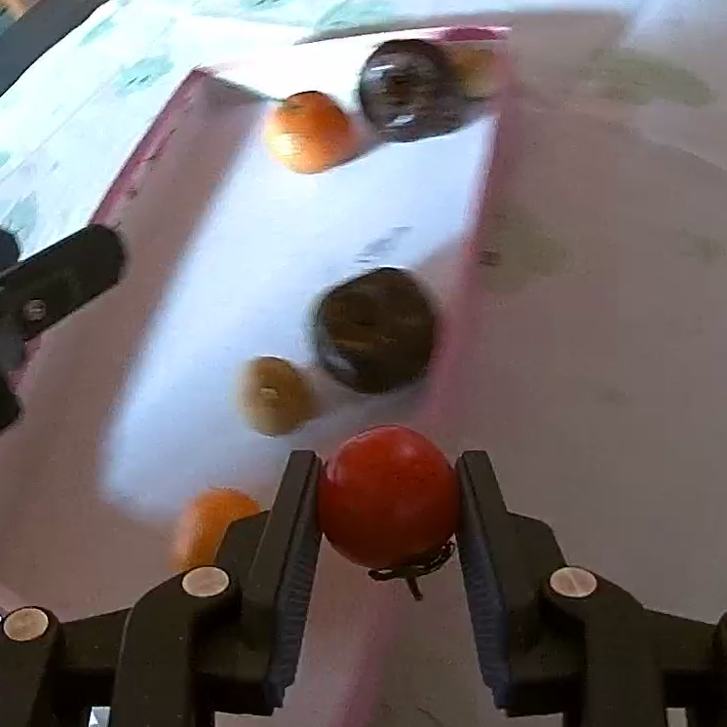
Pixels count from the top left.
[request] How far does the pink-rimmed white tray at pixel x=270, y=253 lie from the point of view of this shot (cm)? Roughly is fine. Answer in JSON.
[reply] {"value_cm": 26}
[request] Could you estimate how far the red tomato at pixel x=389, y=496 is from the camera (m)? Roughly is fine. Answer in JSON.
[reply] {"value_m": 0.10}
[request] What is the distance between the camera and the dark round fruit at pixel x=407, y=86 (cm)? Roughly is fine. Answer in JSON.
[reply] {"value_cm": 24}
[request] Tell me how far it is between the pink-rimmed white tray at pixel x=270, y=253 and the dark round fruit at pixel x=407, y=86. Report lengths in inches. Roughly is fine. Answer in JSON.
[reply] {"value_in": 4}
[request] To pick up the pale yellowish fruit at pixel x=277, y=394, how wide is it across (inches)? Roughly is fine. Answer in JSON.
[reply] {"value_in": 1}
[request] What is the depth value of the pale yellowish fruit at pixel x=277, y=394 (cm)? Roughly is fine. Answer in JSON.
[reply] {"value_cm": 19}
